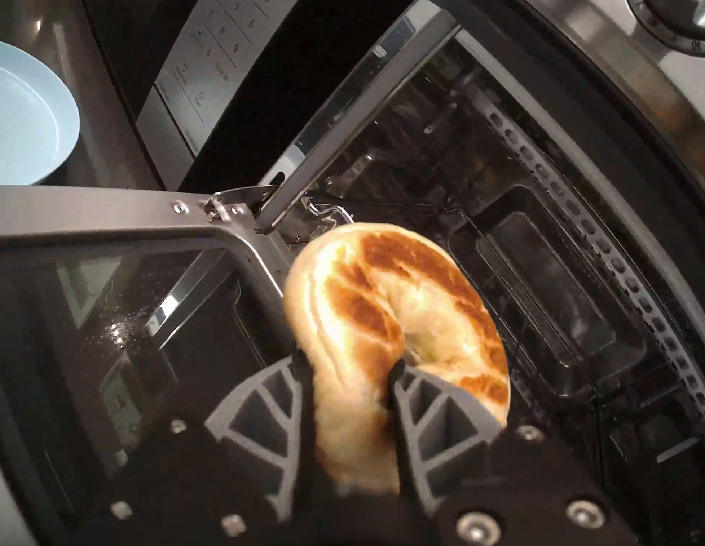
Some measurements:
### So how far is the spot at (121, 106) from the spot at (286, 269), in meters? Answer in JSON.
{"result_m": 0.233}

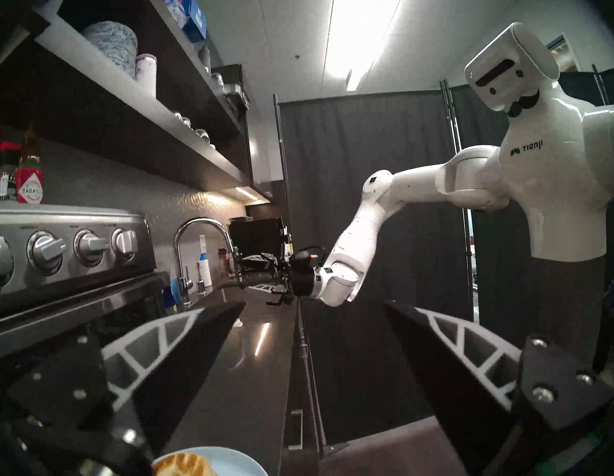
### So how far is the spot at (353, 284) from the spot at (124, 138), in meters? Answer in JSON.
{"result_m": 0.777}

